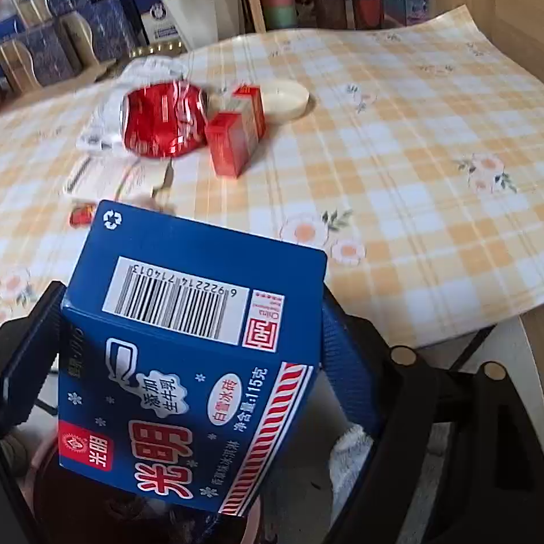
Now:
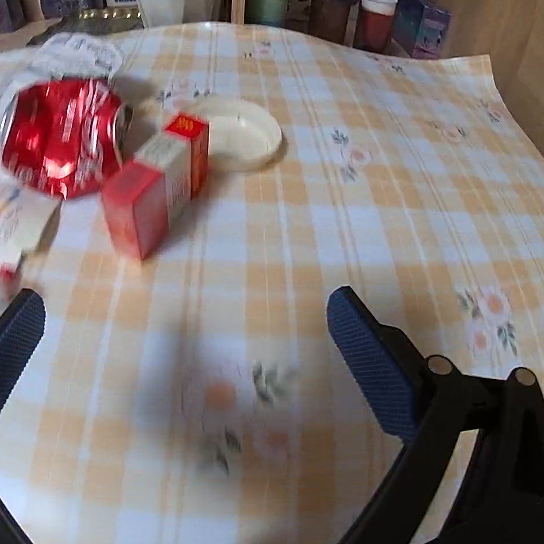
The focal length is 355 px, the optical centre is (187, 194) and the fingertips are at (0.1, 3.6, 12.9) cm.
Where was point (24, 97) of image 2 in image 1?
[132, 97]
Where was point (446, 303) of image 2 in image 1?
[447, 166]
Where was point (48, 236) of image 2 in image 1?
[168, 178]
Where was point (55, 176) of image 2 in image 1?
[163, 144]
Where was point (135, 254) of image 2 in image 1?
[231, 172]
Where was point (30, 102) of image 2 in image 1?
[136, 100]
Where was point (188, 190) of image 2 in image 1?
[256, 134]
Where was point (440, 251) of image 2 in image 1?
[436, 139]
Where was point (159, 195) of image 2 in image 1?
[240, 129]
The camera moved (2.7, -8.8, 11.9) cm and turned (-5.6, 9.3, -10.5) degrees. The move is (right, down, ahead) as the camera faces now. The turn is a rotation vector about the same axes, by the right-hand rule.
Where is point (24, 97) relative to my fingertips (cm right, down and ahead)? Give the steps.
In image 1: (132, 97)
Lens distortion: too large to triangulate
Estimated depth ≈ 24.7 cm
Right of the camera ≈ -12.6 cm
Down from the camera ≈ -7.5 cm
From the fingertips = (right, down, depth) - fingertips = (-12.6, -7.5, 24.7) - (0.1, 3.6, 12.9) = (-12.7, -11.1, 11.8) cm
Would the fingertips close on that exact spot? no
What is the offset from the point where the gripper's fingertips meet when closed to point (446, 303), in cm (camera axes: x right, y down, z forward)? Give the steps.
In image 1: (447, 166)
Lens distortion: too large to triangulate
Estimated depth ≈ 18.7 cm
Right of the camera ≈ 17.8 cm
Down from the camera ≈ 7.5 cm
From the fingertips = (right, down, depth) - fingertips = (17.8, 7.5, 18.7) - (0.1, 3.6, 12.9) = (17.7, 3.9, 5.8) cm
Would the fingertips close on that exact spot? no
